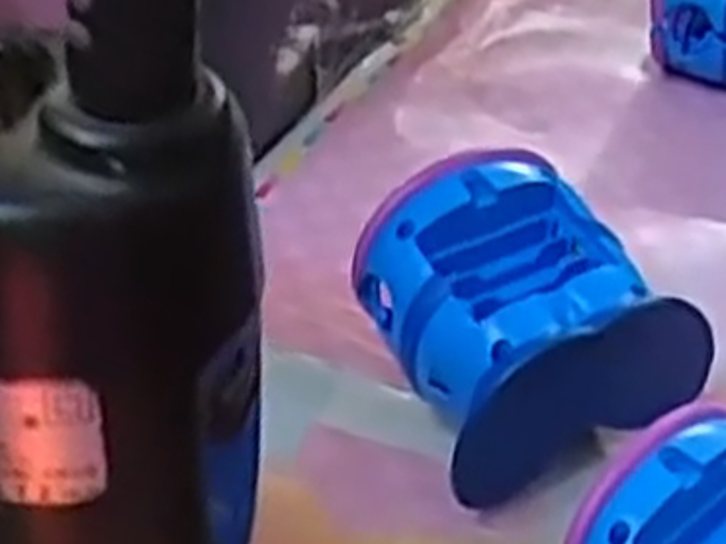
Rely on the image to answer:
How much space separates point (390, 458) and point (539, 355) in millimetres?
75

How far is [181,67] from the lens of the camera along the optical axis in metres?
0.139

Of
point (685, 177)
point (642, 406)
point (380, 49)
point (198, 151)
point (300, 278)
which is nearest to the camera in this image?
point (198, 151)

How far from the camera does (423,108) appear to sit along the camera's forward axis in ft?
2.093

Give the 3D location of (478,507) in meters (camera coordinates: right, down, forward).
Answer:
(0.036, 0.073, 0.463)

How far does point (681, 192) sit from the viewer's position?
610 mm

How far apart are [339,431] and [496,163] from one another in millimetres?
102

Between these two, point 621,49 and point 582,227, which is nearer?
point 582,227

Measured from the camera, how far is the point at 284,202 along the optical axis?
1.890ft

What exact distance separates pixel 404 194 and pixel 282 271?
88 mm

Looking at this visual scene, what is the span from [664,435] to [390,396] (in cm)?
10.9

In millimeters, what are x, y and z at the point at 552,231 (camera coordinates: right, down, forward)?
(62, -13, 491)

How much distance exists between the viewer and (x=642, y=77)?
26.44 inches

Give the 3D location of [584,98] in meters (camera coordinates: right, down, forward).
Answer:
(0.096, -0.076, 0.652)

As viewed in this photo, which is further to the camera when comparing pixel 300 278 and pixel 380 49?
pixel 380 49

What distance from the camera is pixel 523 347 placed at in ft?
1.458

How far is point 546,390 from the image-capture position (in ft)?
1.487

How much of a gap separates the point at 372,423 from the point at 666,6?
0.802 ft

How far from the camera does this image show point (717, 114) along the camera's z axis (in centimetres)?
65.5

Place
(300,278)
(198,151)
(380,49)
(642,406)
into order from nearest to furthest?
(198,151) < (642,406) < (300,278) < (380,49)

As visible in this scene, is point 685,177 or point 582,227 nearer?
point 582,227

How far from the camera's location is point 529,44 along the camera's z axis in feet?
2.259

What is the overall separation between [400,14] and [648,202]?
0.172 m
